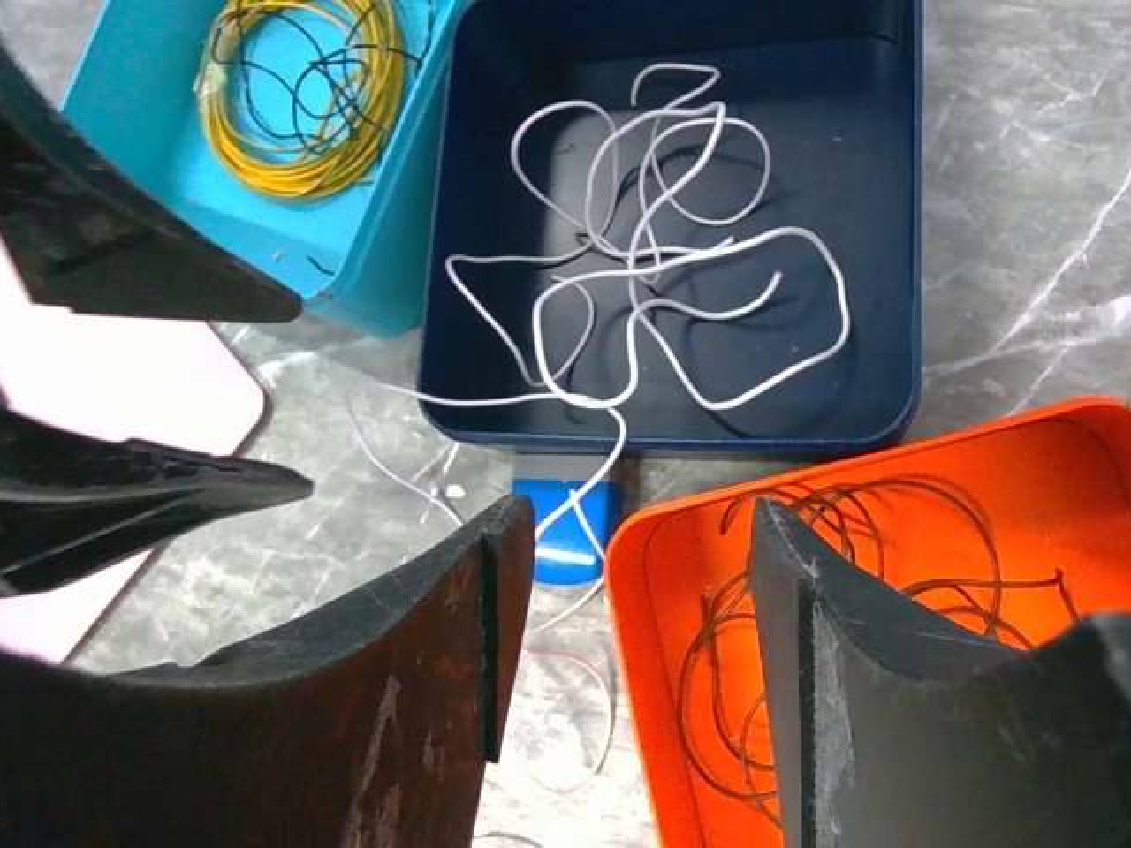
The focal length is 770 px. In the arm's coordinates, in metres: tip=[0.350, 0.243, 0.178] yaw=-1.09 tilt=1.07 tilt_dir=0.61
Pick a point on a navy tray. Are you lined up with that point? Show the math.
Navy tray: pixel (815, 60)
Spot straight below the gripper: (754, 539)
Error right in the picture ≈ 0.032 m
Error up in the picture ≈ 0.203 m
Picture right, in the arm's axes = (cos(yaw), sin(yaw)) = (cos(-1.09), sin(-1.09)) = (0.462, -0.887)
Picture up, in the arm's axes = (-sin(yaw), cos(yaw)) = (0.887, 0.462)
Move = error right · picture right + error up · picture up = 0.032 · (0.462, -0.887) + 0.203 · (0.887, 0.462) = (0.195, 0.065) m
Goal = tip + move = (0.350, 0.243) + (0.195, 0.065) = (0.545, 0.308) m
Distance to move = √(0.195² + 0.065²) = 0.206 m
Lined up (within 0.02 m)? 0.206 ≥ 0.02, so no
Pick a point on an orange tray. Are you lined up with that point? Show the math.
Orange tray: pixel (1066, 472)
Spot straight below the gripper: (754, 539)
Error right in the picture ≈ 0.117 m
Error up in the picture ≈ 0.023 m
Picture right, in the arm's axes = (cos(yaw), sin(yaw)) = (cos(-1.09), sin(-1.09)) = (0.462, -0.887)
Picture up, in the arm's axes = (-sin(yaw), cos(yaw)) = (0.887, 0.462)
Move = error right · picture right + error up · picture up = 0.117 · (0.462, -0.887) + 0.023 · (0.887, 0.462) = (0.074, -0.093) m
Goal = tip + move = (0.350, 0.243) + (0.074, -0.093) = (0.424, 0.150) m
Distance to move = √(0.074² + (-0.093)²) = 0.119 m
Lined up (within 0.02 m)? 0.119 ≥ 0.02, so no
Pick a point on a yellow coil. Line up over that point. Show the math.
Yellow coil: pixel (296, 172)
Spot straight below the gripper: (754, 539)
Error right in the picture ≈ -0.218 m
Error up in the picture ≈ 0.178 m
Picture right, in the arm's axes = (cos(yaw), sin(yaw)) = (cos(-1.09), sin(-1.09)) = (0.462, -0.887)
Picture up, in the arm's axes = (-sin(yaw), cos(yaw)) = (0.887, 0.462)
Move = error right · picture right + error up · picture up = -0.218 · (0.462, -0.887) + 0.178 · (0.887, 0.462) = (0.057, 0.276) m
Goal = tip + move = (0.350, 0.243) + (0.057, 0.276) = (0.407, 0.519) m
Distance to move = √(0.057² + 0.276²) = 0.282 m
Lined up before moving (within 0.02 m)? 0.282 ≥ 0.02, so no
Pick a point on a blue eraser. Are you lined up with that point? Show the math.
Blue eraser: pixel (566, 564)
Spot straight below the gripper: (754, 539)
Error right in the picture ≈ -0.072 m
Error up in the picture ≈ -0.010 m
Picture right, in the arm's axes = (cos(yaw), sin(yaw)) = (cos(-1.09), sin(-1.09)) = (0.462, -0.887)
Picture up, in the arm's axes = (-sin(yaw), cos(yaw)) = (0.887, 0.462)
Move = error right · picture right + error up · picture up = -0.072 · (0.462, -0.887) + (-0.010) · (0.887, 0.462) = (-0.042, 0.059) m
Goal = tip + move = (0.350, 0.243) + (-0.042, 0.059) = (0.308, 0.302) m
Distance to move = √((-0.042)² + 0.059²) = 0.072 m
Lined up (within 0.02 m)? 0.072 ≥ 0.02, so no
